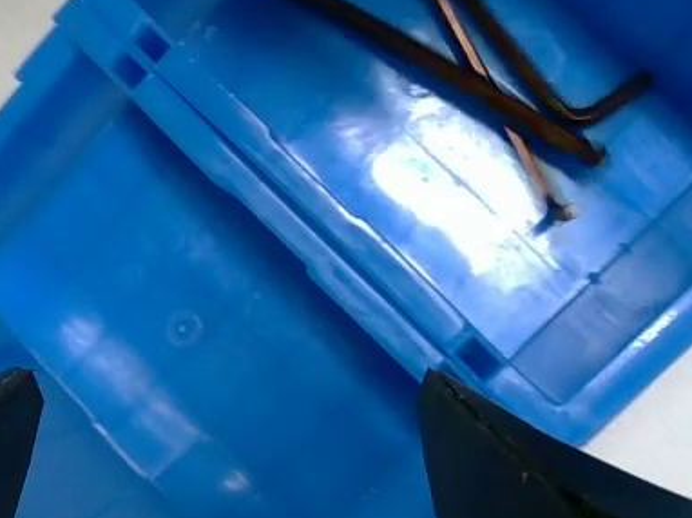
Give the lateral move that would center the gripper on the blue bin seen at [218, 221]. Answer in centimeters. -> left: 1.3
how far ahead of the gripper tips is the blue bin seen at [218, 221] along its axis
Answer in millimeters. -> 154
